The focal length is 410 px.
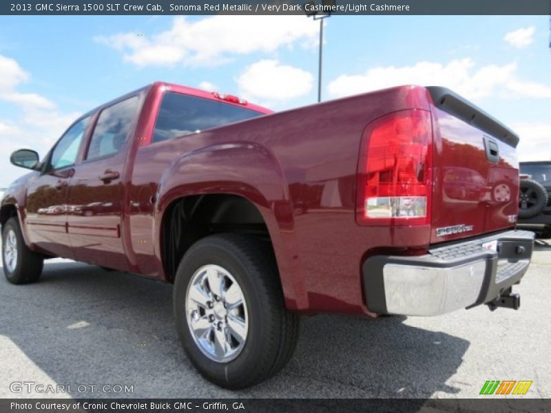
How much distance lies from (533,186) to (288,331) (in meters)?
6.50

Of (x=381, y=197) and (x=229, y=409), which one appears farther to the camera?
(x=229, y=409)

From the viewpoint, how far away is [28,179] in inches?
187

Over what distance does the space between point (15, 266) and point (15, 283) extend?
0.70 ft

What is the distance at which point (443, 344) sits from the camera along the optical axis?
9.71ft

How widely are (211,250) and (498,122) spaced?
6.33 ft

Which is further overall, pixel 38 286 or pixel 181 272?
pixel 38 286

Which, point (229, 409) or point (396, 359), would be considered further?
point (396, 359)

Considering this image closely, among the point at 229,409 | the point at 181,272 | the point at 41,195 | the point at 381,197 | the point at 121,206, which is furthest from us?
the point at 41,195

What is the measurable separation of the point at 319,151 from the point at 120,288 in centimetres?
369

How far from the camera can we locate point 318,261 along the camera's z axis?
187cm

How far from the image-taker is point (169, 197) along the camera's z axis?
2.56 meters

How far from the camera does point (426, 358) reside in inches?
106

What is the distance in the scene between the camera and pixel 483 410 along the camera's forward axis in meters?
2.05

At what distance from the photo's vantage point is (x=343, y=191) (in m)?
1.77

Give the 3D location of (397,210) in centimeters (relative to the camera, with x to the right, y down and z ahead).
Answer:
(50, 2, 168)

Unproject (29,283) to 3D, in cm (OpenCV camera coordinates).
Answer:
(-299, 94, 495)

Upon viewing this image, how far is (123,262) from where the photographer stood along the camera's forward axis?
311cm

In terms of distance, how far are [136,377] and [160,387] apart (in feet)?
0.69

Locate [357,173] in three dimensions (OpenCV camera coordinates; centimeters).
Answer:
(35, -14, 173)

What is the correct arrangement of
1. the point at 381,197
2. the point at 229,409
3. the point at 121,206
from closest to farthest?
1. the point at 381,197
2. the point at 229,409
3. the point at 121,206

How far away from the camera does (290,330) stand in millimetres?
2113

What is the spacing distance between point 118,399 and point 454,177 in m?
2.05
